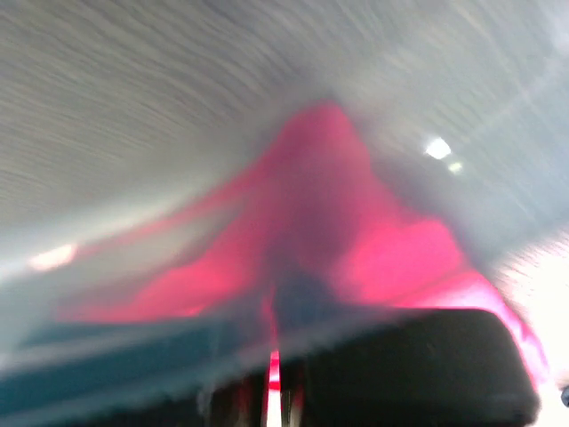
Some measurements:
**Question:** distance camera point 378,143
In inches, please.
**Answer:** 4.7 in.

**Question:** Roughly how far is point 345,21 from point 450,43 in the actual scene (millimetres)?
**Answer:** 33 mm.

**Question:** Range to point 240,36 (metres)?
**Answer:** 0.087 m.

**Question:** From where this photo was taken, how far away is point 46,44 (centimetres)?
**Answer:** 8.0 cm.

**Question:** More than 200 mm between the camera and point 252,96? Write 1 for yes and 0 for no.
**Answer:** 0

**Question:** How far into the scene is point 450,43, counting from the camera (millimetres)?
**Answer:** 98 mm.

